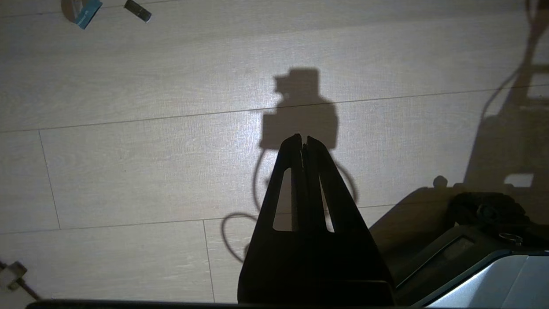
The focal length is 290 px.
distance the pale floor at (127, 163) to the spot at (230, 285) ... 12 inches
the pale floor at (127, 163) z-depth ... 21 inches
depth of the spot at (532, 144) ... 20 inches
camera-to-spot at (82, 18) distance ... 20 inches
